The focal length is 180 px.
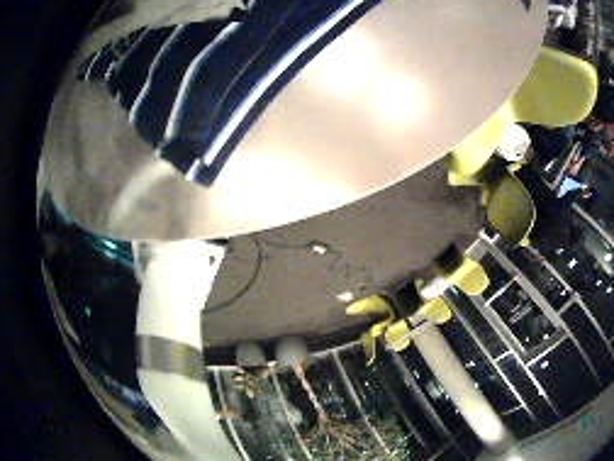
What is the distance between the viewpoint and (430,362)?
244.0 centimetres

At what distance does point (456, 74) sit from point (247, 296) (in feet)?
6.244

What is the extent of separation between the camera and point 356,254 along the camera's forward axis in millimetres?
1616

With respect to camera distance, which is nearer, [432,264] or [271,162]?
[271,162]

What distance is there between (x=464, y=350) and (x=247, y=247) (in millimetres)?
5807

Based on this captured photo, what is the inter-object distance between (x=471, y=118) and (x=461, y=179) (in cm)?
148.6

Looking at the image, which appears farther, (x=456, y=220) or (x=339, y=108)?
(x=456, y=220)

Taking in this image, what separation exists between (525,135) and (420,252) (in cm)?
169.5

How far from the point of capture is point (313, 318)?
94.31 inches

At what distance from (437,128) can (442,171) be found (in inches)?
55.87

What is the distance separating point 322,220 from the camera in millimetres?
1246

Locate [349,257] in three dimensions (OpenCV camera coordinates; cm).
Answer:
(36.9, 24.6, 161.5)

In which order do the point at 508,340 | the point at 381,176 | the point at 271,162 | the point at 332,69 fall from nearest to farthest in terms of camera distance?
1. the point at 332,69
2. the point at 271,162
3. the point at 381,176
4. the point at 508,340

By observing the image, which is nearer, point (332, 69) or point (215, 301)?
point (332, 69)

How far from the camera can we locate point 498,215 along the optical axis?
0.758 meters

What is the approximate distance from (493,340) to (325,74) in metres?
5.519

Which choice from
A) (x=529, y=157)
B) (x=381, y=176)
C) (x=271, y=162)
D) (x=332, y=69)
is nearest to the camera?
(x=332, y=69)

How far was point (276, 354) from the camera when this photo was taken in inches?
96.15

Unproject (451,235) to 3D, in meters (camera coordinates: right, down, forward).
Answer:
(1.868, 0.123, 1.909)

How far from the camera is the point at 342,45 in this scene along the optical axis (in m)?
0.081

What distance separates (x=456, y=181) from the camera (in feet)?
3.745

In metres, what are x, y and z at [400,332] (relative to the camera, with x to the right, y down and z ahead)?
(1.429, 1.781, 2.610)

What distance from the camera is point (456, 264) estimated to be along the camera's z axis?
1.918m
